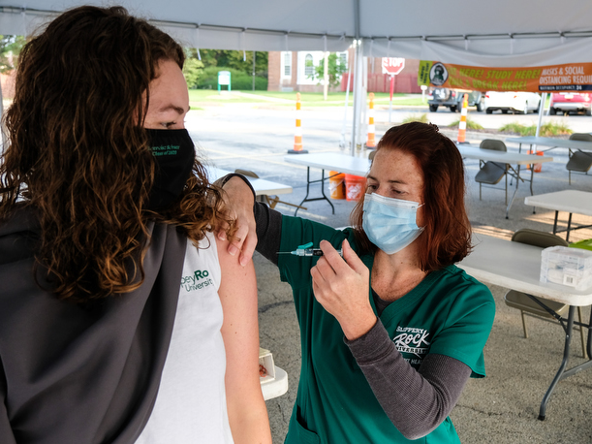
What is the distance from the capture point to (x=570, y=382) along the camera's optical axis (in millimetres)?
3413

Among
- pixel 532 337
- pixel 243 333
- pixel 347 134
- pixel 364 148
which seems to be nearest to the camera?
pixel 243 333

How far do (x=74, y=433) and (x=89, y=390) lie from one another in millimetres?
62

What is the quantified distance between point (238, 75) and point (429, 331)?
3817 cm

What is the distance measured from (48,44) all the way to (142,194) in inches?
9.9

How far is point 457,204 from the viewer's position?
158cm

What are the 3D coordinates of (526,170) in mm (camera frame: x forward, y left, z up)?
(11472, -4613, 1037)

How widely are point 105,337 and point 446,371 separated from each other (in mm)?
783

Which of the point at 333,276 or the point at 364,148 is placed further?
the point at 364,148

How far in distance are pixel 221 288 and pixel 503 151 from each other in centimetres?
817

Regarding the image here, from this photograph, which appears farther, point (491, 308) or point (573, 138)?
point (573, 138)

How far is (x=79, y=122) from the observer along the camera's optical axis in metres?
0.83

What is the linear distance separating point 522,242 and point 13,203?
3.45 metres

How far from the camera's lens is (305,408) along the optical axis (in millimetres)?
1544

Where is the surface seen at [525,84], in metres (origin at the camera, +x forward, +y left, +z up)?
(7.32, -2.93, 1.75)

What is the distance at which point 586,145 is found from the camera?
9203 millimetres

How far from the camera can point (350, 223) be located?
1883mm

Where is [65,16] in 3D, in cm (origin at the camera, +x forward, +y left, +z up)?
(87, 34, 30)

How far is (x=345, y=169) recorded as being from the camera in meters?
6.62

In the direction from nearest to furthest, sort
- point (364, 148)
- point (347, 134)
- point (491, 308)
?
point (491, 308) < point (364, 148) < point (347, 134)

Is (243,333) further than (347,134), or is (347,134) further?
(347,134)

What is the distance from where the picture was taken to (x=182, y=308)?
911mm

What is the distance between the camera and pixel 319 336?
151 centimetres
